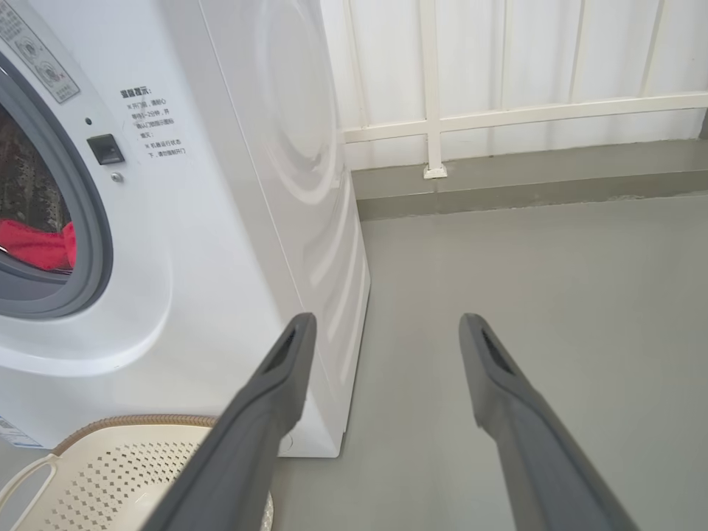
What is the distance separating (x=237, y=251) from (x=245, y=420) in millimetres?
261

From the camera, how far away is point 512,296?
2.506 feet

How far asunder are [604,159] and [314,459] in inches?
47.92

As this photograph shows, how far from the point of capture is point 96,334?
437 millimetres

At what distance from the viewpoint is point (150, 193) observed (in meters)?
0.296

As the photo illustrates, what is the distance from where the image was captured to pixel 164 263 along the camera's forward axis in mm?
353

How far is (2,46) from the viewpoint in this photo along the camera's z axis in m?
0.269

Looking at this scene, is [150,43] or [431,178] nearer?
[150,43]

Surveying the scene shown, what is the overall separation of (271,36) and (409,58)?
87.4cm

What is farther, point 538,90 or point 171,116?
point 538,90

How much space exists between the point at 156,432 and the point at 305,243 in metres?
0.336

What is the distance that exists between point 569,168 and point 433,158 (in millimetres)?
428

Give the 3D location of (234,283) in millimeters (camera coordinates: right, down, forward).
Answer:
(-109, 17, 336)

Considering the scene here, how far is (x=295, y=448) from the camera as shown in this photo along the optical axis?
19.97 inches

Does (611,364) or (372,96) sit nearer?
(611,364)

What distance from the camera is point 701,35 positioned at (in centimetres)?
96.2

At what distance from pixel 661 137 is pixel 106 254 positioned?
5.153 ft

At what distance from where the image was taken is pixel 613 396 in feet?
1.706

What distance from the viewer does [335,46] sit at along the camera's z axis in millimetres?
1141

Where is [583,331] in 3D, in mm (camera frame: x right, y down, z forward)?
(434, 124, 641)

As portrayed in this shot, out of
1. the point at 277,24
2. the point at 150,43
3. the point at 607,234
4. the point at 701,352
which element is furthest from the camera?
the point at 607,234

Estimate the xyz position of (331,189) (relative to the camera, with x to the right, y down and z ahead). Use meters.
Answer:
(-0.035, -0.119, 0.586)

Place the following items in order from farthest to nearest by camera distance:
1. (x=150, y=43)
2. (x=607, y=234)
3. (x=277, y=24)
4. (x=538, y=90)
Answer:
(x=538, y=90) → (x=607, y=234) → (x=277, y=24) → (x=150, y=43)
